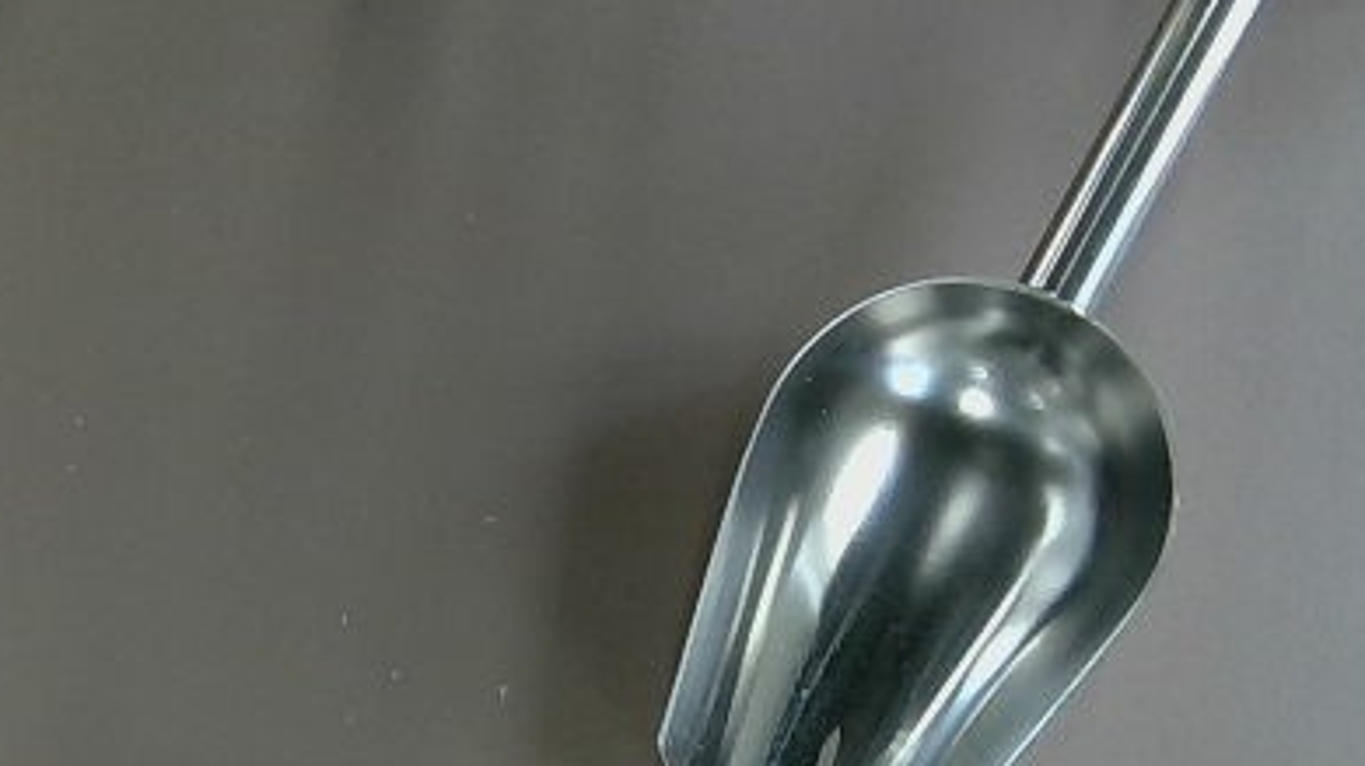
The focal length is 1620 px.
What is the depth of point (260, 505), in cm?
40.4
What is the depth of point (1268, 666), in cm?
40.6
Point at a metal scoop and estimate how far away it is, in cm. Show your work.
Position in the image: (950, 505)
Edges: (830, 326), (1168, 461)
Span in the image = √((1168 − 830)² + (461 − 326)²) = 364 px
Actual span ≈ 8.2 cm
Depth = focal length × actual span / span in the image = 1620 × 8.2 / 364 = 36.5 cm
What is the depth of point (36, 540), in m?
0.401
